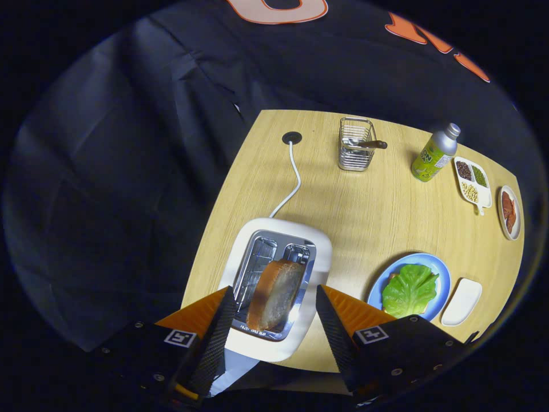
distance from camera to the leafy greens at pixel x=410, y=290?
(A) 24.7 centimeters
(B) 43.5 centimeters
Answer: A
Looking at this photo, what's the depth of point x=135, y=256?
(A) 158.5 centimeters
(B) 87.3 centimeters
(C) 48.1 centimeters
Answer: C
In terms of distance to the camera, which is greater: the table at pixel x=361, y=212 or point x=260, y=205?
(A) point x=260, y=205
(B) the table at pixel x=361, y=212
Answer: A
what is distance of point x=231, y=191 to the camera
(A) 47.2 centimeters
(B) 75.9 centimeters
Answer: A
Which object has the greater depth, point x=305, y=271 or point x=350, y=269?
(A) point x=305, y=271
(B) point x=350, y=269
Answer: B
